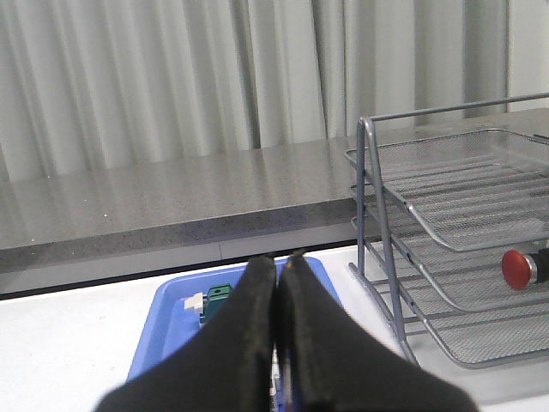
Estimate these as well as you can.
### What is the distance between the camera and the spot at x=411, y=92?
About 1.386 metres

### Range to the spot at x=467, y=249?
About 0.381 metres

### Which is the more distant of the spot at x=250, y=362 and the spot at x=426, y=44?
The spot at x=426, y=44

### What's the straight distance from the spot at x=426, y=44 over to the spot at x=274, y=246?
About 0.969 metres

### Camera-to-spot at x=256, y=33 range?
About 1.295 metres

